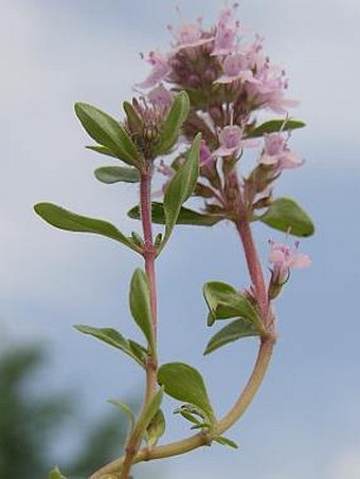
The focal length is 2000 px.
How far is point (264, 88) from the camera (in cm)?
17.0
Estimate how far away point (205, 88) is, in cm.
16.8
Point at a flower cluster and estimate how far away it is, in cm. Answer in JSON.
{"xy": [230, 120], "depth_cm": 16.7}
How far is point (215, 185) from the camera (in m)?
0.17
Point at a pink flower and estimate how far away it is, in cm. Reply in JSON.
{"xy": [226, 32], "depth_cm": 17.2}
